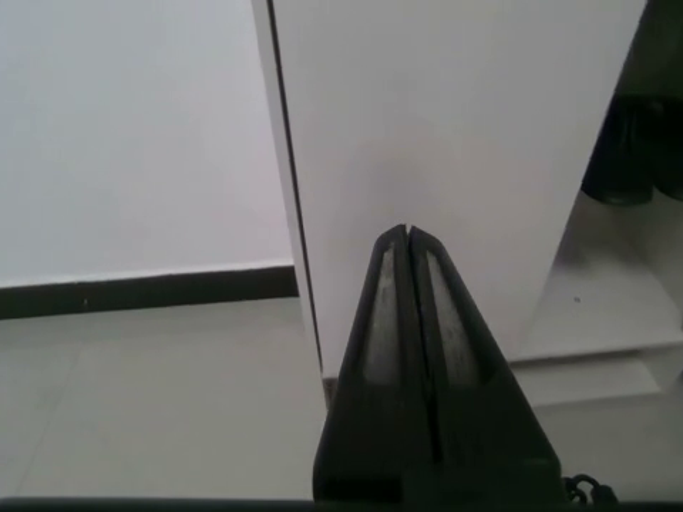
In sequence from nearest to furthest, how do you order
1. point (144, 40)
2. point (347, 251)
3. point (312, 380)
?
point (347, 251) → point (144, 40) → point (312, 380)

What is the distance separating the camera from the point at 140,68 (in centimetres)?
49.3

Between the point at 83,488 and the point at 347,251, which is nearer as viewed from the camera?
the point at 347,251

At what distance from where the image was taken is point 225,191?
1.953 feet

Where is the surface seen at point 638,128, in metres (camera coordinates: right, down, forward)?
(0.285, -0.123, 0.431)

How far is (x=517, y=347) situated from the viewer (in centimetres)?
46.1

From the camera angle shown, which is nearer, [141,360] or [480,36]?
[480,36]

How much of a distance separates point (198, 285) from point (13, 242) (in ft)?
0.775

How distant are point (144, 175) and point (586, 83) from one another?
1.603ft

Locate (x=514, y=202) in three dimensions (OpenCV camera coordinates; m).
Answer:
(0.126, -0.039, 0.332)

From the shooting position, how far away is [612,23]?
0.830 ft

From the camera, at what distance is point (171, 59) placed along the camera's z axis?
1.598ft

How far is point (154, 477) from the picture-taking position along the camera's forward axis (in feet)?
1.778

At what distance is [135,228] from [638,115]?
0.596 m

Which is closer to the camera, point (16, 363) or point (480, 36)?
point (480, 36)

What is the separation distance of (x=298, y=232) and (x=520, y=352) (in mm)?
284

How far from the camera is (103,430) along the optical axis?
58.7 cm

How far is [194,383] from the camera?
62.4cm

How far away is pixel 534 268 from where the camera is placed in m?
0.383

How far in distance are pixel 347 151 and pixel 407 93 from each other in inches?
1.97

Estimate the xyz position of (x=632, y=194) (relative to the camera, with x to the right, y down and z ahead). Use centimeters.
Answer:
(24.2, -5.2, 37.3)

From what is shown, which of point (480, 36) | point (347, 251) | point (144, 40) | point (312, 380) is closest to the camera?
point (480, 36)

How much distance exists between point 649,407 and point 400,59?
55.5 cm
